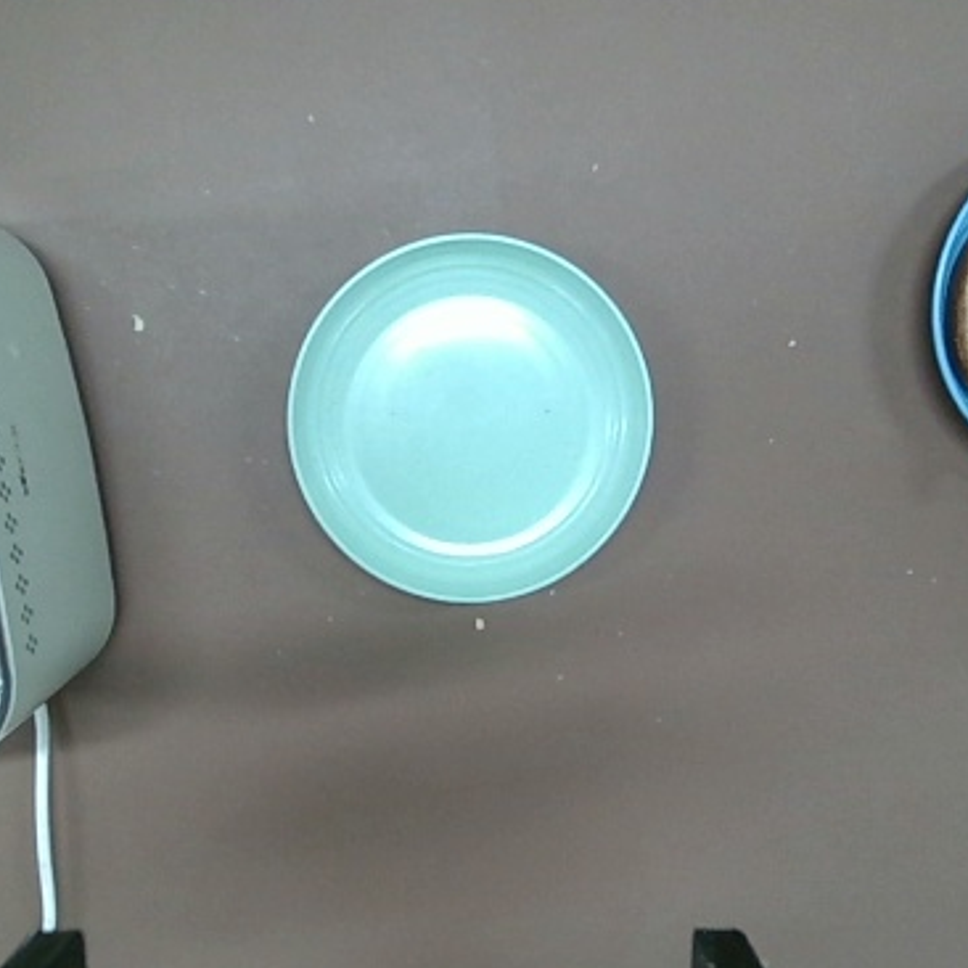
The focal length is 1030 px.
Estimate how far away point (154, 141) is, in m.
0.544
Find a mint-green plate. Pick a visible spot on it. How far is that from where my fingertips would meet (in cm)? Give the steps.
Where the fingertips would meet: pixel (393, 951), depth ≈ 16.4 cm
Mint-green plate: pixel (469, 419), depth ≈ 57.2 cm
Forward = object depth - fingertip depth = 57.2 - 16.4 = 40.8 cm
Right of the fingertips ≈ 1.7 cm
Down from the fingertips ≈ -14.3 cm
Total distance = √(forward² + right² + down²) = √(40.8² + 1.7² + (-14.3)²) = 43.3 cm
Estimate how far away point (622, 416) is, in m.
0.567
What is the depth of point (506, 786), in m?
0.617
